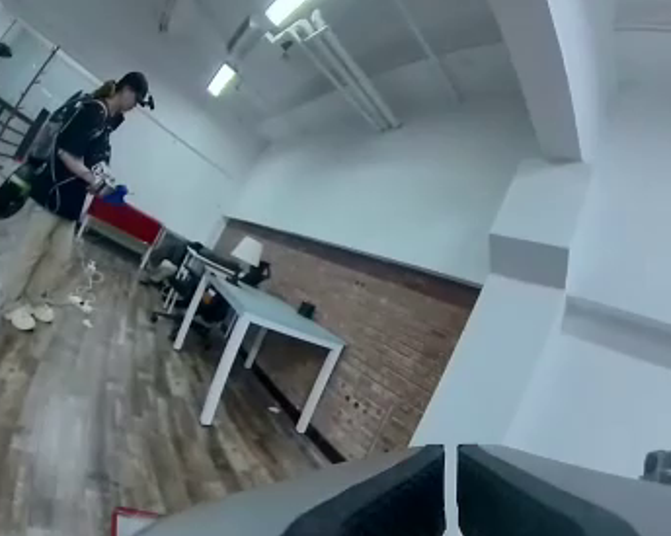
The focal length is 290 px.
What distance is the surface at (258, 145) from the camera at?
Options: 19.7 feet | 10.3 feet
19.7 feet
Tell me the distance from the camera to the surface at (634, 455).
Options: 8.4 feet | 2.1 feet | 4.2 feet
2.1 feet
Please report the distance between the lens and the surface at (207, 227).
Options: 12.9 feet | 28.4 feet | 19.1 feet
19.1 feet
The surface at (334, 371) or the surface at (203, 443), which one's closer?
Options: the surface at (203, 443) | the surface at (334, 371)
the surface at (203, 443)
Does the surface at (562, 39) fall at a range of less than 1.3 feet from the camera?
Options: No | Yes
No
